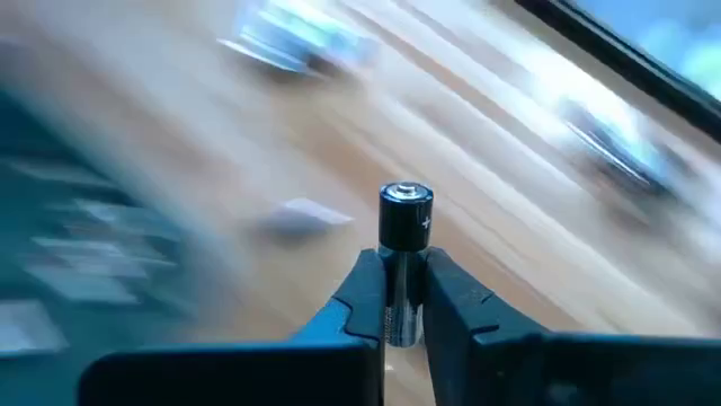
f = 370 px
Q1. Farther one, the spot at (513, 240) or the spot at (143, 245)?
A1. the spot at (513, 240)

Q2. Estimate the distance from the camera to the spot at (26, 51). No need to be exact.
A2. 28cm

Q3. What's the extra depth of the spot at (364, 67) beyond the spot at (363, 300)? No need to be exact.
A3. 24cm

Q4. I'd like the distance from the camera to the spot at (452, 311). No need to be exact.
A4. 7cm

Q5. Tell me the distance from the camera to the spot at (7, 367). No need to be exact.
A5. 21cm

Q6. Give an estimate of the distance between the spot at (7, 367) and the spot at (143, 245). No need to be exact.
A6. 9cm

